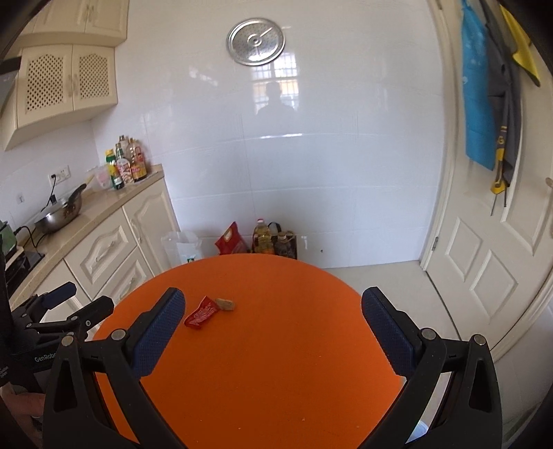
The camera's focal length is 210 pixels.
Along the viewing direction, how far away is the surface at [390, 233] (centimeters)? approximately 125.6 cm
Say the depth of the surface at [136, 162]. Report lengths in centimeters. approximately 101.1 cm
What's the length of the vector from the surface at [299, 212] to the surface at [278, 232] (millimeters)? approximately 176 mm
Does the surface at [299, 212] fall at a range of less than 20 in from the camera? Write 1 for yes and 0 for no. 0
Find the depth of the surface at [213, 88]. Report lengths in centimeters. approximately 91.5 cm
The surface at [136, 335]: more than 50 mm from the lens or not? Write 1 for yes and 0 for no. 1
